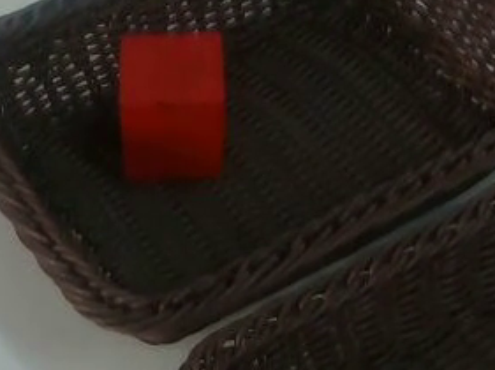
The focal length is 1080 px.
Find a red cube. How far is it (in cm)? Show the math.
Location: (171, 73)
Endpoints: (171, 35), (175, 179)
Apparent size = sqrt((175 - 171)^2 + (179 - 35)^2) = 144 px
Actual size ≈ 6.8 cm
Depth = focal length * actual size / apparent size = 1080 * 6.8 / 144 = 51.0 cm
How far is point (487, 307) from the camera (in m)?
0.494
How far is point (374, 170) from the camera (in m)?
0.539
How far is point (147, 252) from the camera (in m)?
0.513
